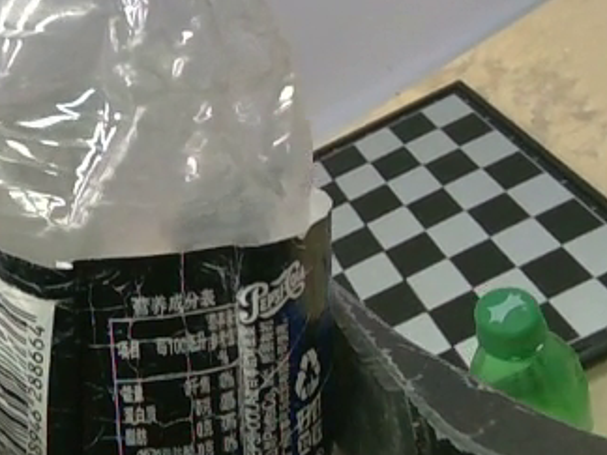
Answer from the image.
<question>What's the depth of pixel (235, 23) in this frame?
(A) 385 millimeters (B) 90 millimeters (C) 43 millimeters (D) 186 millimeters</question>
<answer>(B) 90 millimeters</answer>
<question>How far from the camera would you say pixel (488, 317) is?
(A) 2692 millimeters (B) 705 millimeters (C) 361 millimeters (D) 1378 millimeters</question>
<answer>(C) 361 millimeters</answer>
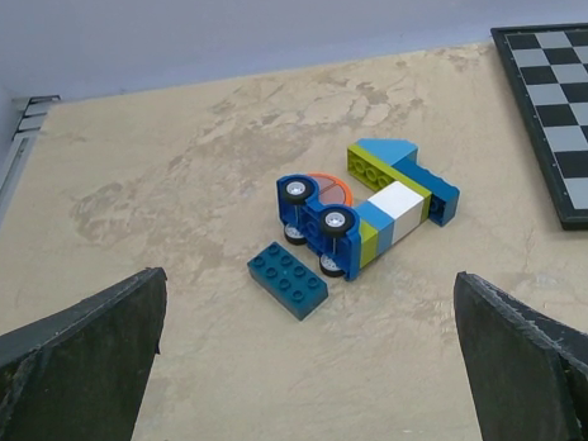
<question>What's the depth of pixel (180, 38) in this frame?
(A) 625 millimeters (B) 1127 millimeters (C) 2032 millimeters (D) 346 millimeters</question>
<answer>(A) 625 millimeters</answer>
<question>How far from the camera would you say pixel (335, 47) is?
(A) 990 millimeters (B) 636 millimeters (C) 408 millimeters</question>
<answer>(B) 636 millimeters</answer>
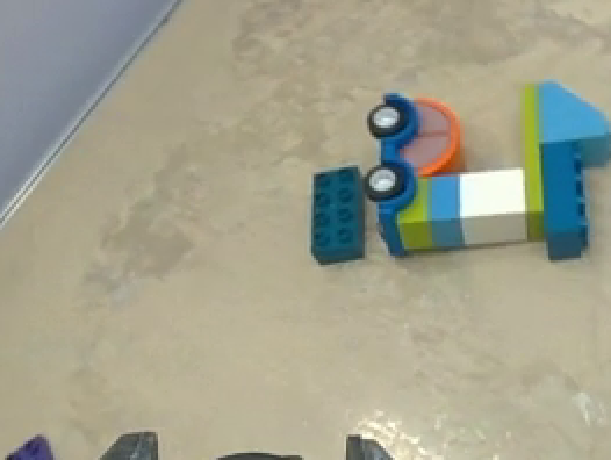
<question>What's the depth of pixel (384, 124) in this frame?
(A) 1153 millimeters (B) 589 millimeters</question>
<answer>(B) 589 millimeters</answer>
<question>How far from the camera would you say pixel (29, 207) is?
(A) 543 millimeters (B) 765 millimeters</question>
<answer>(B) 765 millimeters</answer>
